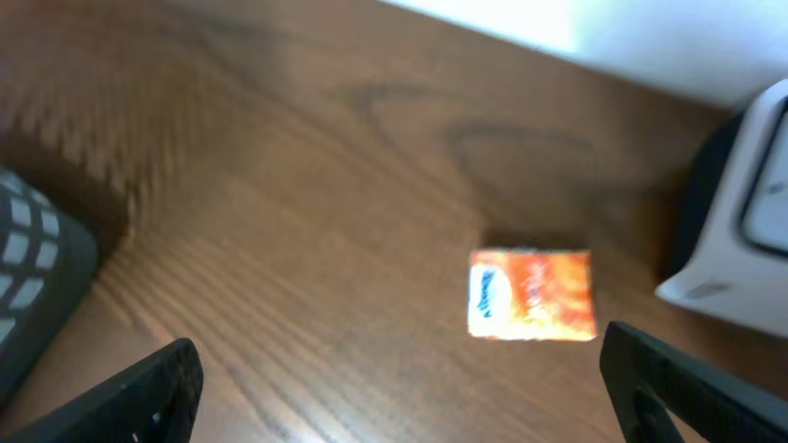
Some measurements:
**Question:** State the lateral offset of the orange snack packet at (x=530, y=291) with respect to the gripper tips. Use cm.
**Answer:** right by 8.7 centimetres

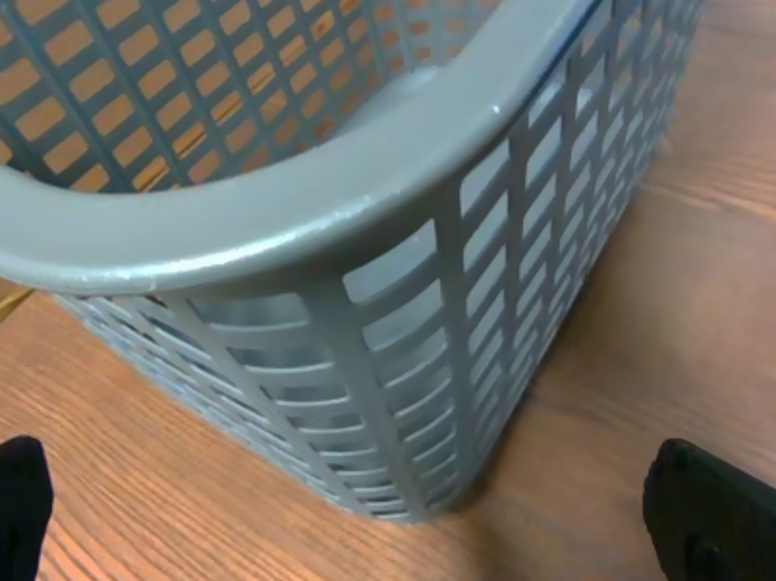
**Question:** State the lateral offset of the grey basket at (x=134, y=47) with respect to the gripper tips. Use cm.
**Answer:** left by 12.2 centimetres

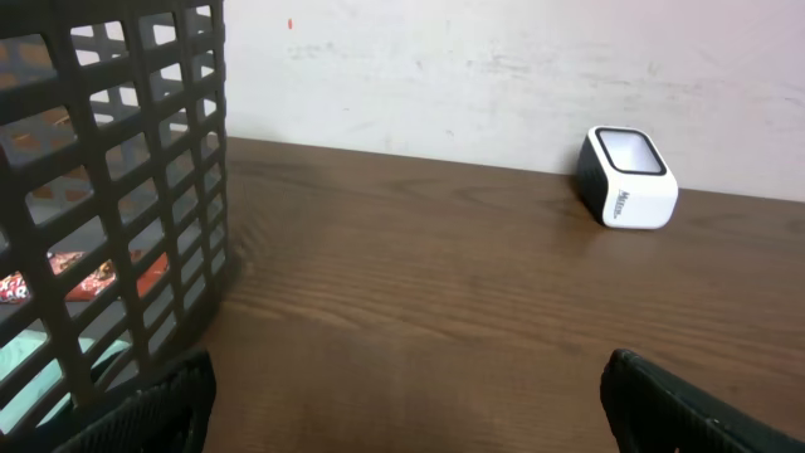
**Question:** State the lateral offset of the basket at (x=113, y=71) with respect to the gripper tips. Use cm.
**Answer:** left by 11.1 centimetres

